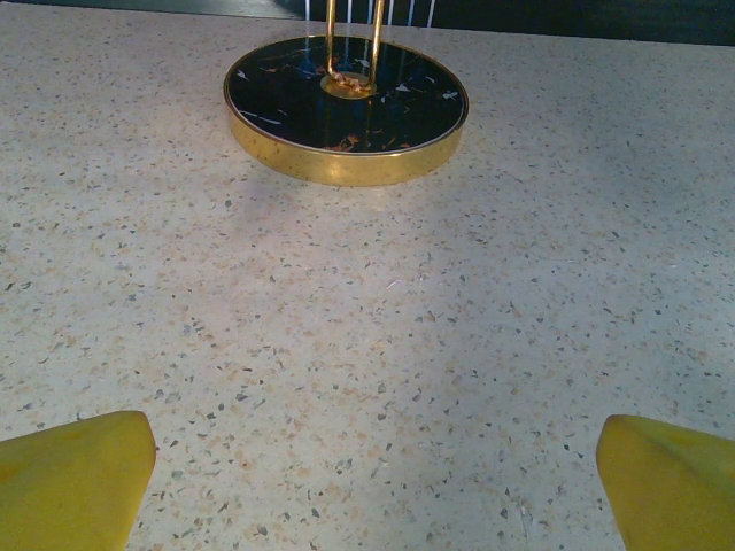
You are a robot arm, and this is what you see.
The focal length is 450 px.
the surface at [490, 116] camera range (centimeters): 31.6
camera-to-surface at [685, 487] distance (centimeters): 6.6
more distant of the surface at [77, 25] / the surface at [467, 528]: surface at [77, 25]
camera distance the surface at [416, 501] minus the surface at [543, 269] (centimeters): -7.5
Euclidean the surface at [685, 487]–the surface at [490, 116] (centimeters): 29.1
